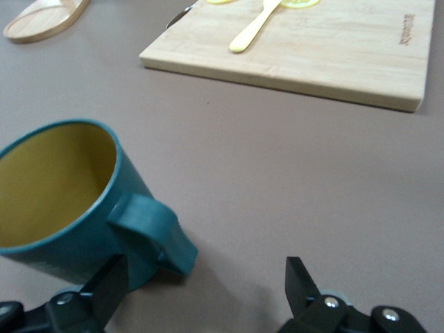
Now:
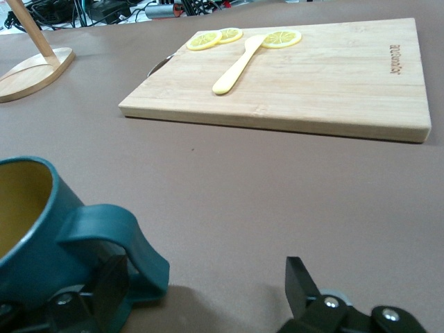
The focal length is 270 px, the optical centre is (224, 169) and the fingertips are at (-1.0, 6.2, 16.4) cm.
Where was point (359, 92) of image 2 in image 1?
[365, 60]
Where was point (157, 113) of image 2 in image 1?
[176, 66]
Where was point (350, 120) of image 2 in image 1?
[353, 86]
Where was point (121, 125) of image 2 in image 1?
[140, 75]
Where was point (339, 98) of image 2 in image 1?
[346, 65]
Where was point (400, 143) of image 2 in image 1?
[394, 111]
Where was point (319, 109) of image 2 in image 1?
[326, 74]
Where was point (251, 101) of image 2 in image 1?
[265, 62]
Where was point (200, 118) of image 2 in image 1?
[216, 74]
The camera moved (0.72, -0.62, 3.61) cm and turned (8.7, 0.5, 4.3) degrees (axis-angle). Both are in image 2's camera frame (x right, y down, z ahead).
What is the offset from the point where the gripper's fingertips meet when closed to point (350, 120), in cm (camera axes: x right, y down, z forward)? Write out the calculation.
In image 1: (353, 86)
Lens distortion: small
Without the rotation = (353, 86) rotated by (-8.7, -0.5, -4.3) degrees = (341, 121)
Disparity in x = 341 − 350 = -9 px, too small to triangulate
Depth ≈ 23.5 cm
Right of the camera = (x − centre x) × depth / focal length = (350 − 224) × 23.5 / 270 = 11.0 cm
Down from the camera = (y − centre y) × depth / focal length = (120 − 169) × 23.5 / 270 = -4.3 cm
From the fingertips = (right, down, depth) − fingertips = (11.0, -4.3, 23.5) − (-1.0, 6.2, 16.4) = (12.0, -10.5, 7.1) cm
If I closed now, would that point be between the fingertips? no
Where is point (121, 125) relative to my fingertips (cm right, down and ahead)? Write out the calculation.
In image 1: (140, 75)
Lens distortion: small
Without the rotation = (140, 75) rotated by (-8.7, -0.5, -4.3) degrees = (136, 125)
Disparity in x = 136 − 121 = 15 px
Pixels from centre = 136 − 224 = -88 px
Depth = (focal length × move right − pixels from centre × move ahead) / disparity = (270 × 0.72 − (-88) × 3.61) / 15 = (194.4 − (-317.68)) / 15 = 512.08 / 15 = 34.1 cm
Right of the camera = (x − centre x) × depth / focal length = (121 − 224) × 34.1 / 270 = -13.0 cm
Down from the camera = (y − centre y) × depth / focal length = (125 − 169) × 34.1 / 270 = -5.6 cm
From the fingertips = (right, down, depth) − fingertips = (-13.0, -5.6, 34.1) − (-1.0, 6.2, 16.4) = (-12.0, -11.8, 17.7) cm
If I closed now, would that point be between the fingertips? no
